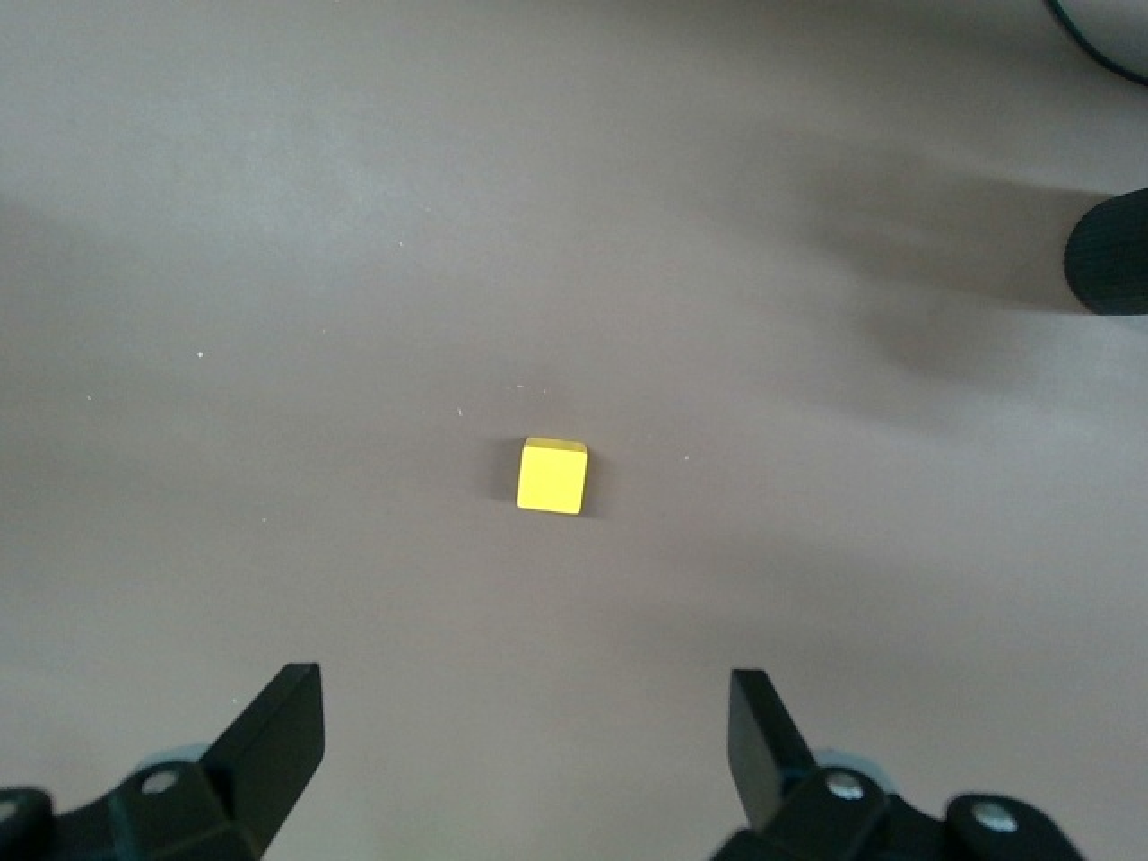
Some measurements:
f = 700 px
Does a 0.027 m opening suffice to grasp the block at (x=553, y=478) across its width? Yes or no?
no
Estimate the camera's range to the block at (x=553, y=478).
~53.1 cm
